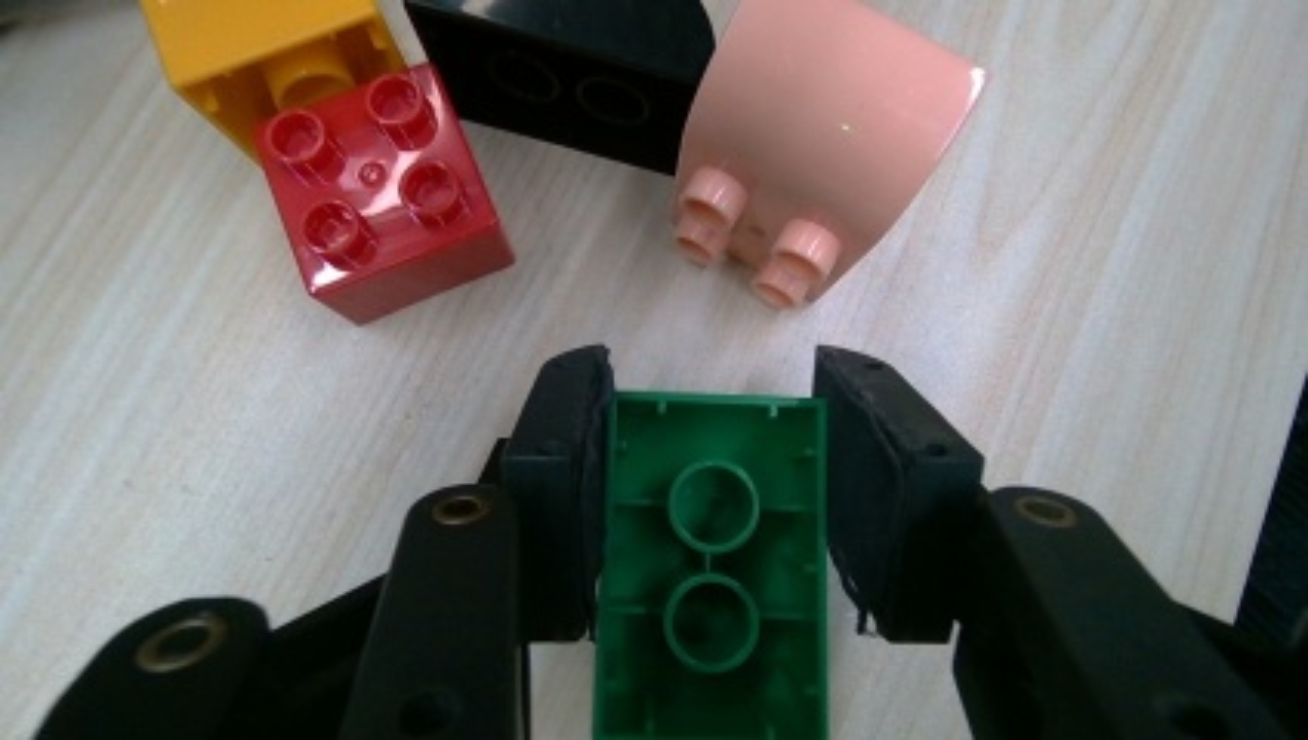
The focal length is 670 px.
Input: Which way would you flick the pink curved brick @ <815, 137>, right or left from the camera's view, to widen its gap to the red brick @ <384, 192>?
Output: right
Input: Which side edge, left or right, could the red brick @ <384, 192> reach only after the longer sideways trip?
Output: right
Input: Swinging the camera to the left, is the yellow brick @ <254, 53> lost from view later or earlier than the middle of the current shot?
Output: later
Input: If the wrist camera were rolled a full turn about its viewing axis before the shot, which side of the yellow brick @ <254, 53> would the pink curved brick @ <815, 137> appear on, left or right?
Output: right
